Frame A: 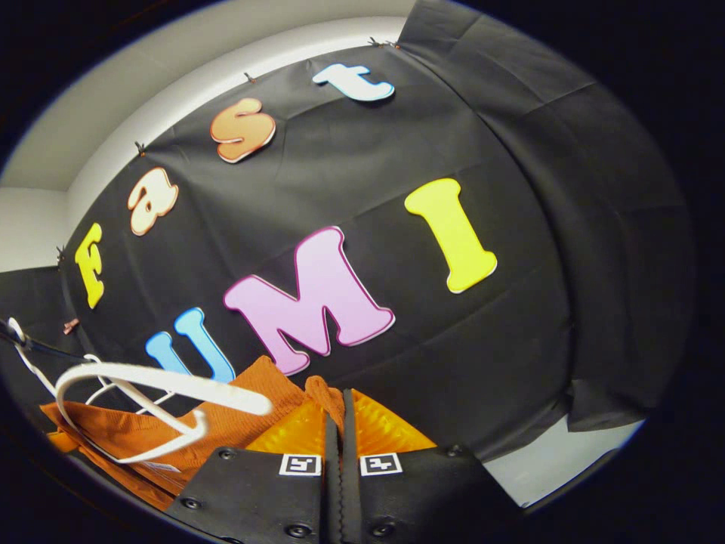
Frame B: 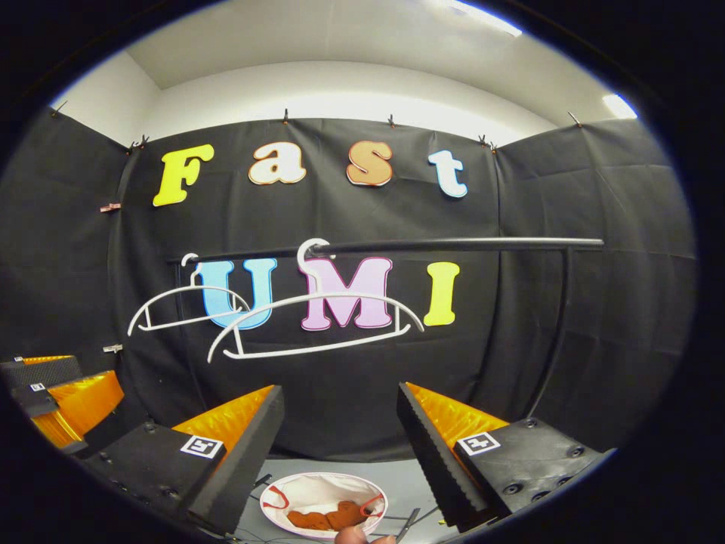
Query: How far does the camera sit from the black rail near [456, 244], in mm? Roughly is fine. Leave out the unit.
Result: 290
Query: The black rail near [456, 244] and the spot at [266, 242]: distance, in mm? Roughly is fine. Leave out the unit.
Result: 745
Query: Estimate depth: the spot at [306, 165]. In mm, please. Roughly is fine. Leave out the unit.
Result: 888
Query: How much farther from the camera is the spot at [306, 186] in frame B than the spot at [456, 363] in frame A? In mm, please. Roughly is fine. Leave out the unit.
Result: 337
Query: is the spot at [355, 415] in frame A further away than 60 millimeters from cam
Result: yep
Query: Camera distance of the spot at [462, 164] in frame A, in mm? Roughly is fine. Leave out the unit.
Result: 558
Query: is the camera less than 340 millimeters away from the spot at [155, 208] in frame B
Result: nope
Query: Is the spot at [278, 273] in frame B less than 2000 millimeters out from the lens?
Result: yep
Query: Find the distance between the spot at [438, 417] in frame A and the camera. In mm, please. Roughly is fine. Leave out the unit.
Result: 559
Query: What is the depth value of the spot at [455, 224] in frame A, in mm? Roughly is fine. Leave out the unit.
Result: 548
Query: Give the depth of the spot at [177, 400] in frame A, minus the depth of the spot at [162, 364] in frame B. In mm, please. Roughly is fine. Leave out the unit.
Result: -189
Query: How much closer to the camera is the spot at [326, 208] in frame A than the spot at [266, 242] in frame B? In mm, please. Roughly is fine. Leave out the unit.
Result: 312
